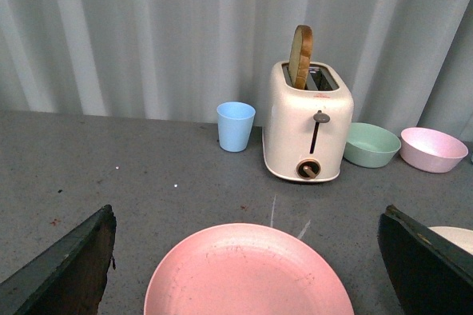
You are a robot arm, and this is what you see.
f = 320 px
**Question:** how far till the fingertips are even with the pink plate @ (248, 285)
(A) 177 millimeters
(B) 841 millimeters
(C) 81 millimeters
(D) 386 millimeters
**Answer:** (A)

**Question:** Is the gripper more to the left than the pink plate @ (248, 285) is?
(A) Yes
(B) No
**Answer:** (A)

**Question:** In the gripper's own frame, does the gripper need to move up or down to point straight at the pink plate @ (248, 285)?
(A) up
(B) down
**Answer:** (B)

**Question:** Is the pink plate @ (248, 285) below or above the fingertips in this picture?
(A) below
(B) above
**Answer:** (A)

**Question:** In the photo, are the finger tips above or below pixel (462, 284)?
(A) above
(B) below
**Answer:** (A)

